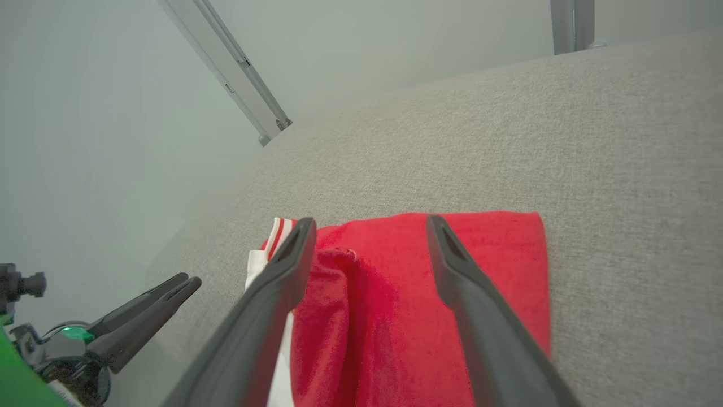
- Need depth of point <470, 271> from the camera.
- It's 8 cm away.
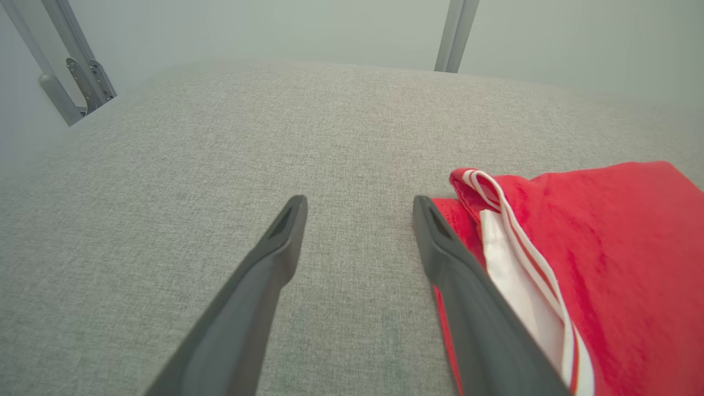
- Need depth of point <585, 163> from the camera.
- It's 24 cm away.
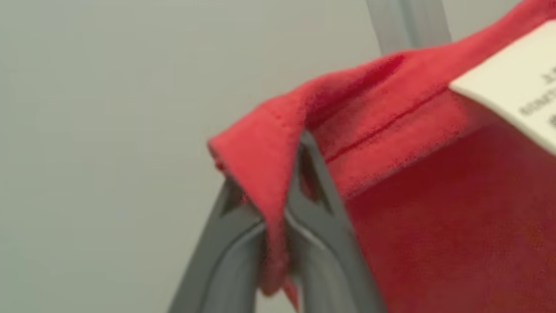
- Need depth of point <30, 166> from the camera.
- It's 39 cm away.
